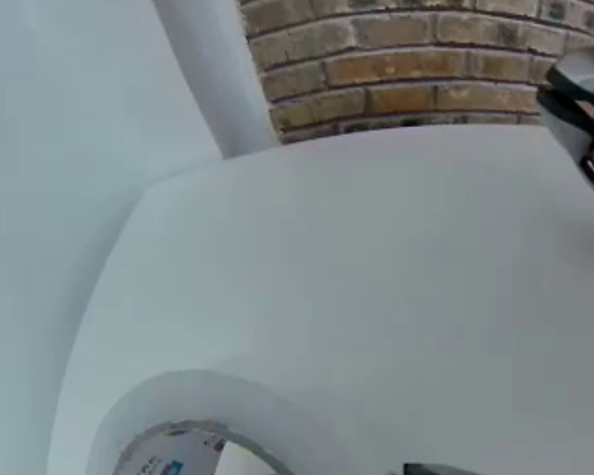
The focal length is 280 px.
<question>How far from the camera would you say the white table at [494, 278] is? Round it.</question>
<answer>17 centimeters.</answer>
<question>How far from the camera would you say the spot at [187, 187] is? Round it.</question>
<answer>38 centimeters.</answer>
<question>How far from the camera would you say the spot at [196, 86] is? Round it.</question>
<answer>36 centimeters.</answer>
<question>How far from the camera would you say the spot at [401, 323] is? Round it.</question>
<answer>17 centimeters.</answer>
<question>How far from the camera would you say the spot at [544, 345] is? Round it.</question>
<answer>13 centimeters.</answer>
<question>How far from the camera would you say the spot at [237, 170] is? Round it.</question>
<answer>37 centimeters.</answer>
